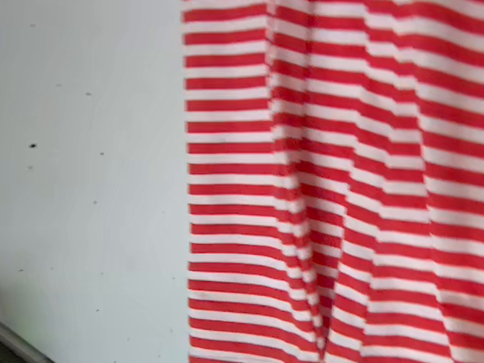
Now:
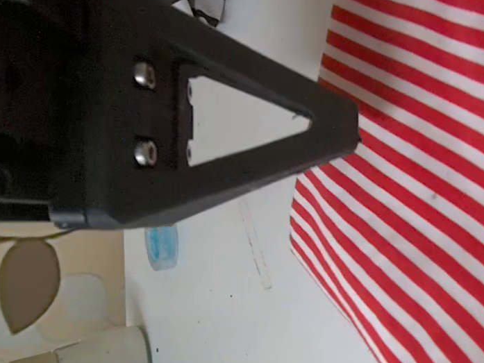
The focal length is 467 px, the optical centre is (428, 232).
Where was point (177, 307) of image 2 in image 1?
out of view
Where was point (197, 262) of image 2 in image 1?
out of view
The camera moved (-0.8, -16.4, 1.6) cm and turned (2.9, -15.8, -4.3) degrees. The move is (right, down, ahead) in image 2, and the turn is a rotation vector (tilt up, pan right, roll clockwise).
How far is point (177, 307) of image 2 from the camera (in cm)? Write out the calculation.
Match in image 1: out of view, so can't triangulate
Depth by eye ≈ 43.3 cm
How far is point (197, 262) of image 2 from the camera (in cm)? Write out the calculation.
Match in image 1: out of view, so can't triangulate
Depth by eye ≈ 38.3 cm
